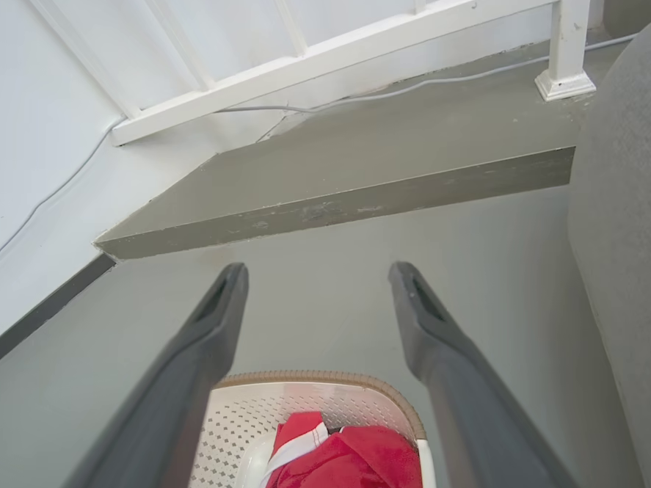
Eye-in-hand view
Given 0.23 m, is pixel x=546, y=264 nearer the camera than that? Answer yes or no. No.
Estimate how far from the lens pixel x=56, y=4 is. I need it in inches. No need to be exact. Approximately 22 in.
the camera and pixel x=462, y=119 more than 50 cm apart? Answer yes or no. Yes.
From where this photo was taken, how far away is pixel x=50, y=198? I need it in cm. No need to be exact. Approximately 71 cm.
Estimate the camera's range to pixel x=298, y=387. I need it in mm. Approximately 362 mm.
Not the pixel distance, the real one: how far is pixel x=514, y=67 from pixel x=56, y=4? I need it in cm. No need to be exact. Approximately 80 cm.
